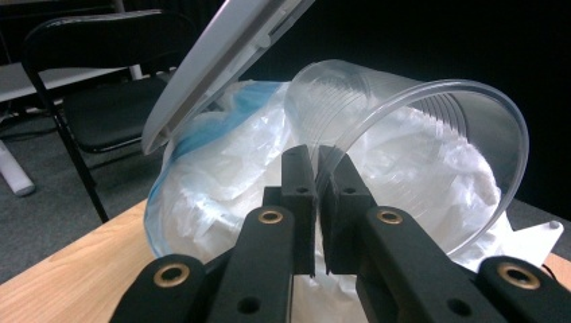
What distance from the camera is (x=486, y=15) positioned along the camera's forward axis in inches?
28.95

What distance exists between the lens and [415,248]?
6.2 centimetres

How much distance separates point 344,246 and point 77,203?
145.7cm

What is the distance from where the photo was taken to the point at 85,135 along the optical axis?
879 millimetres

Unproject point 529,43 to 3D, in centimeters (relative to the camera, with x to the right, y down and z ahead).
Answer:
(60.2, -29.1, 71.5)

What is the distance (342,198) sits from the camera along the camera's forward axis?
0.080m

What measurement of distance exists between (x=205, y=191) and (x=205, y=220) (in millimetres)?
18

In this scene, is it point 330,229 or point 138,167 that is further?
point 138,167

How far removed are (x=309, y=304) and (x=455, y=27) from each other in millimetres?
892

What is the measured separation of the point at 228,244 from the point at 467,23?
2.943ft

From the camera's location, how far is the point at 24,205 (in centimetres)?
120.3

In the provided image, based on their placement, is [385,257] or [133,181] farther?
[133,181]

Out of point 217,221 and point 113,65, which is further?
point 113,65

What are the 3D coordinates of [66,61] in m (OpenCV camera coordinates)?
(-0.538, -0.247, 0.711)

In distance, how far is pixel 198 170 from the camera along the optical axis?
178 millimetres

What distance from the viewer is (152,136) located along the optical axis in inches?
5.05

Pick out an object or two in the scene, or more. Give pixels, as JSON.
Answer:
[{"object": "clear plastic cup", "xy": [404, 135]}]

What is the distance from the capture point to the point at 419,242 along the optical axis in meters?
0.064
